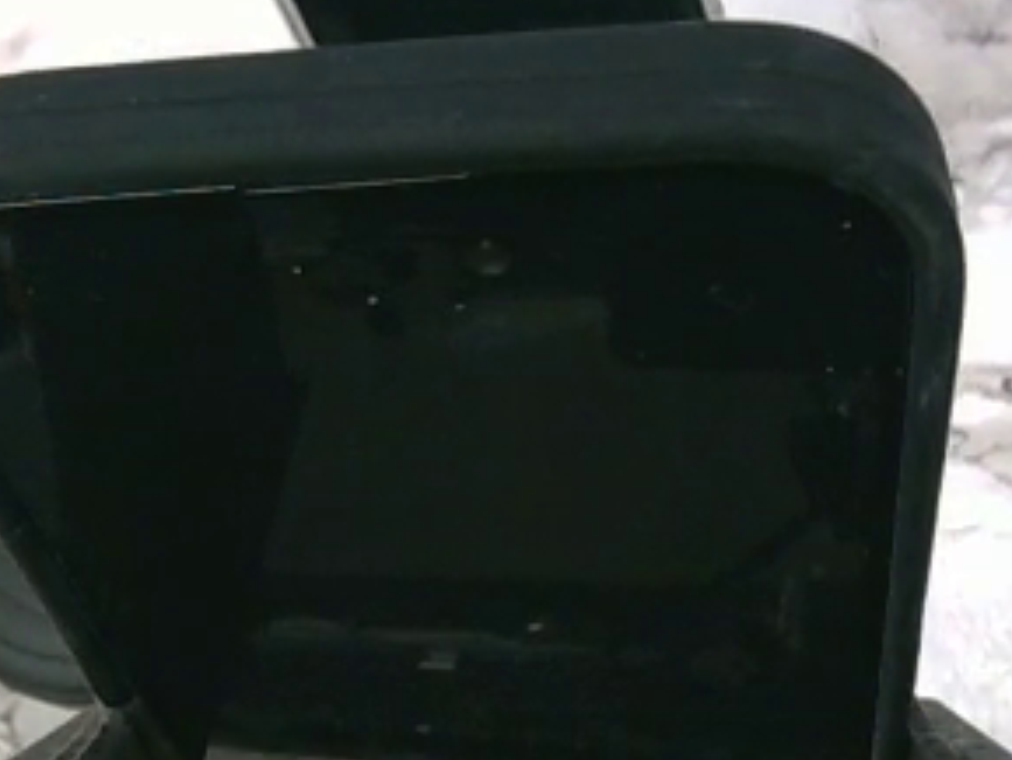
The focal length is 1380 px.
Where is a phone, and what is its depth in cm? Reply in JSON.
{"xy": [442, 418], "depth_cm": 10.1}
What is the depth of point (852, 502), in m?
0.10
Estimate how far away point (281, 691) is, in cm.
12.9
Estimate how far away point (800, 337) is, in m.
0.09
